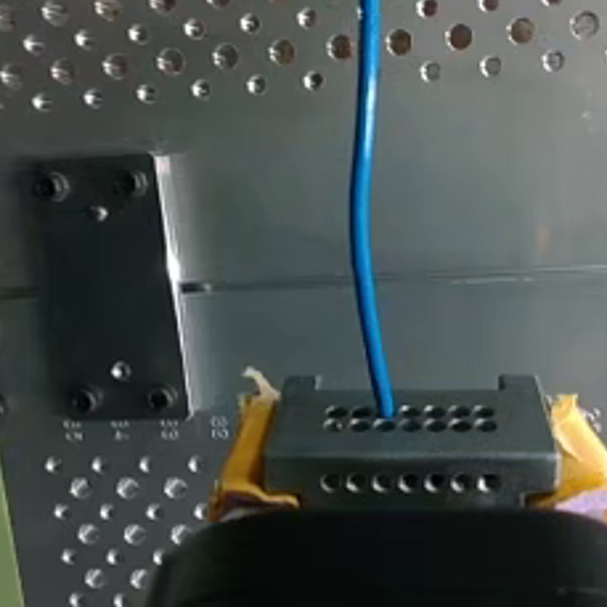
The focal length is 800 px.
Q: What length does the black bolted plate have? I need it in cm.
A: It's about 9.8 centimetres long.
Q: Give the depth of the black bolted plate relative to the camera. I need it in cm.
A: The black bolted plate sits about 29.6 centimetres away.
